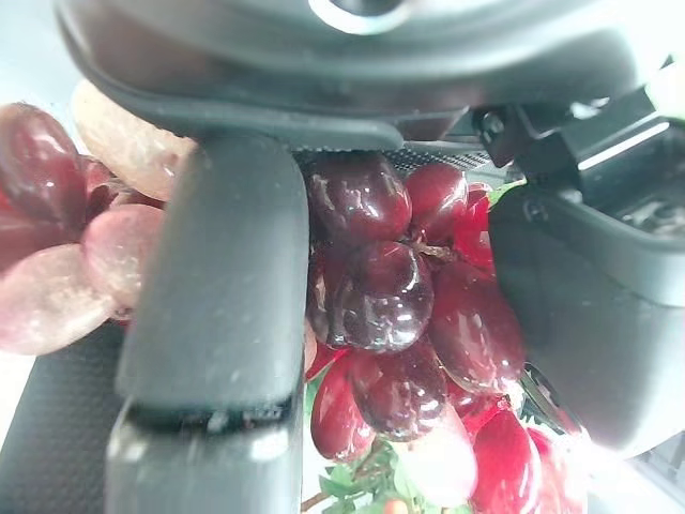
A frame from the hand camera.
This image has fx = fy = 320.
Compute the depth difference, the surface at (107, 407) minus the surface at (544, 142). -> 5.2 cm
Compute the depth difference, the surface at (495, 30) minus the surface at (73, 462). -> -5.8 cm
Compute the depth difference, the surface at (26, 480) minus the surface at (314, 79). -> 5.1 cm
